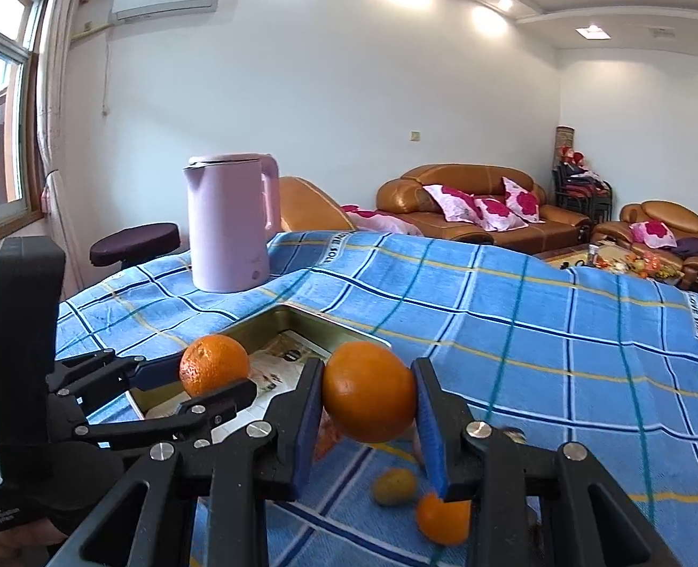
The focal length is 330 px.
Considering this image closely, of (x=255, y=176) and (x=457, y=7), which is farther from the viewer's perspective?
(x=457, y=7)

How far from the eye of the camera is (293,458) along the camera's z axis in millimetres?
68

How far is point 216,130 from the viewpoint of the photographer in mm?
1989

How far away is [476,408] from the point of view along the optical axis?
0.848 ft

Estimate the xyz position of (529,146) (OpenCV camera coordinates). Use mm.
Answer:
(2155, -1657, 3266)

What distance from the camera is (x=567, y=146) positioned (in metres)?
3.37

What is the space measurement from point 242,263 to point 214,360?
1.125 feet

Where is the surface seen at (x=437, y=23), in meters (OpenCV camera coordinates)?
(0.809, -2.484, 2.316)

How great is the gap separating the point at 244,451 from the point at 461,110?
338.4cm

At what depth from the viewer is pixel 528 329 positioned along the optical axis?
364 millimetres

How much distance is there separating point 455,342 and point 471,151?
10.362 ft

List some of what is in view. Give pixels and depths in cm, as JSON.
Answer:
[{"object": "tin", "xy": [254, 327], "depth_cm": 33.8}, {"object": "dark stool", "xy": [134, 237], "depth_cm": 164.2}]

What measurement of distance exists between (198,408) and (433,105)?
312.3 cm

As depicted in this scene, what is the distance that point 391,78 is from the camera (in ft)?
7.80

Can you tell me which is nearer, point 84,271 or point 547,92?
point 84,271

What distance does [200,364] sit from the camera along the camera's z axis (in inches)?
6.86

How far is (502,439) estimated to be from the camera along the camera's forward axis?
67 mm

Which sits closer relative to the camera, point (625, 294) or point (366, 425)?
point (366, 425)
